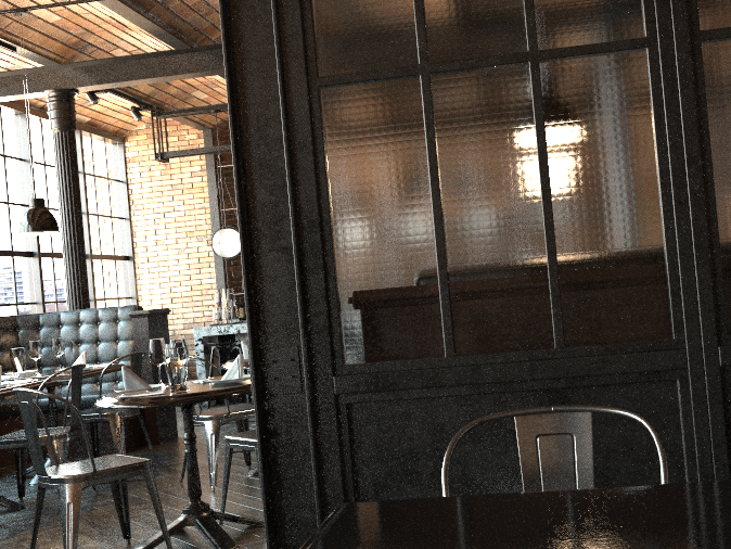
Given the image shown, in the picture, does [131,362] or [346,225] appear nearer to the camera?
[346,225]

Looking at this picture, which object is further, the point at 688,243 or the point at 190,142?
the point at 190,142

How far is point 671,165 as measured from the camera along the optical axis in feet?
8.53

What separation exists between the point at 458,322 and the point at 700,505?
126 cm

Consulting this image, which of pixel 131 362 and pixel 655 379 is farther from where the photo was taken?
pixel 131 362

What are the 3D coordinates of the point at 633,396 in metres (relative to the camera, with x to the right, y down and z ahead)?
(0.75, 0.34, 2.64)

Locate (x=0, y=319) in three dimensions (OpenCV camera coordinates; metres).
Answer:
(-3.15, 0.39, 8.48)

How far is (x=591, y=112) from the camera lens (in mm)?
2666

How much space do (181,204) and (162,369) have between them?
496cm

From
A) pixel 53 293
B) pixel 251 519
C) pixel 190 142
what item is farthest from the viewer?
pixel 190 142

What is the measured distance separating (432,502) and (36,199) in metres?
6.06

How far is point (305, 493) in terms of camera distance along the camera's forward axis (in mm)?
2813

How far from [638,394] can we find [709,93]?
0.85 metres

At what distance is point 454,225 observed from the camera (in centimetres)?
274

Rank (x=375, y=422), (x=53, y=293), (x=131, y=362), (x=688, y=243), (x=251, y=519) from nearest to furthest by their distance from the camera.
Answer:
(x=688, y=243) → (x=375, y=422) → (x=251, y=519) → (x=131, y=362) → (x=53, y=293)

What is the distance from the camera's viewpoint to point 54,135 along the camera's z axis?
905 cm

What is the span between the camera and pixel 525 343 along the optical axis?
2.70m

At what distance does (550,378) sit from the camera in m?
2.66

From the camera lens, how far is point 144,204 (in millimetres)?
13151

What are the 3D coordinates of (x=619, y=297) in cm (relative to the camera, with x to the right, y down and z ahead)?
(71, 7, 265)

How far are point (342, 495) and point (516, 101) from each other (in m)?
1.23

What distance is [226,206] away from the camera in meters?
13.3

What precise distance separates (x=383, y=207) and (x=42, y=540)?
331 cm
